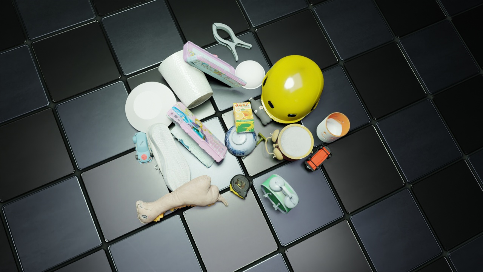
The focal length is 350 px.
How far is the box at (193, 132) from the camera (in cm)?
113.0
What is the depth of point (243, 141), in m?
1.137
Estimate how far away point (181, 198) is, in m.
1.060
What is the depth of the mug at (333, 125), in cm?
117.6
